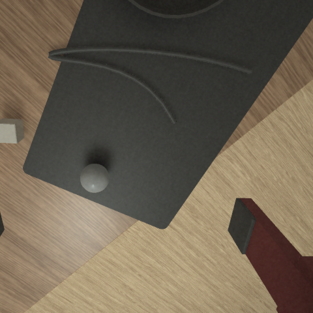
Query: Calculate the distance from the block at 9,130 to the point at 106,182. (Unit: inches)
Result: 5.9 inches
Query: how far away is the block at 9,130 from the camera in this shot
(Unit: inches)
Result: 11.5 inches
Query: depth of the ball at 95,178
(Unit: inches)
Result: 12.6 inches
